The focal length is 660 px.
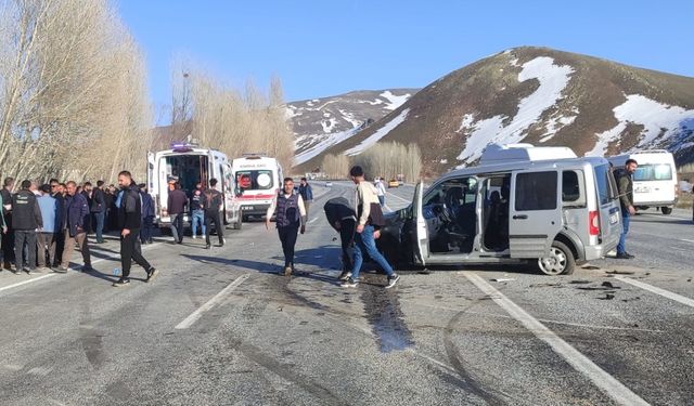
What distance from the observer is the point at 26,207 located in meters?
12.0

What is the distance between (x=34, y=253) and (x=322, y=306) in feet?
22.6

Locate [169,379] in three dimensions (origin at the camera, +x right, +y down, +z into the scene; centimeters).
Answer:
(-145, 145, 545)

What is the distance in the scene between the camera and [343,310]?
26.8 ft

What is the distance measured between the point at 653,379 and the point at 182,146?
1664cm

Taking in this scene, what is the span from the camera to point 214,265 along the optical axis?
42.1 ft

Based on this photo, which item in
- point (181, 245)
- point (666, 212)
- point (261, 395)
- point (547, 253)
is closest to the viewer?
point (261, 395)

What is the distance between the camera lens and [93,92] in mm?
24391

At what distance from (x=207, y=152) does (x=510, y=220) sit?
38.3 feet

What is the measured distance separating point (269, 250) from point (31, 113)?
41.5 feet

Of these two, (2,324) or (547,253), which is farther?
(547,253)

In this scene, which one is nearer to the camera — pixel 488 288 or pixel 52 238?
pixel 488 288

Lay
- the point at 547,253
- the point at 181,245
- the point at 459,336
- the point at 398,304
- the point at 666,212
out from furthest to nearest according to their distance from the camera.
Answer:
the point at 666,212 → the point at 181,245 → the point at 547,253 → the point at 398,304 → the point at 459,336

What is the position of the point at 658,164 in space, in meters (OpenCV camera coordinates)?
(11.89, -1.49, 25.31)

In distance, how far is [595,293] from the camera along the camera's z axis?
28.6 ft

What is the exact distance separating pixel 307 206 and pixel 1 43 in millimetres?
12654

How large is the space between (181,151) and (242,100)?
4182 cm

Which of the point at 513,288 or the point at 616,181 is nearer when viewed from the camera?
the point at 513,288

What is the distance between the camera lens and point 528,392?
4930 mm

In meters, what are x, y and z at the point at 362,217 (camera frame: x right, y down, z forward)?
(0.23, 0.21, 9.66)

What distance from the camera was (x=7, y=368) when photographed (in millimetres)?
5883

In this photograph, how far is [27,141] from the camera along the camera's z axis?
2372cm

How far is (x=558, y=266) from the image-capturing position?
10.2 metres
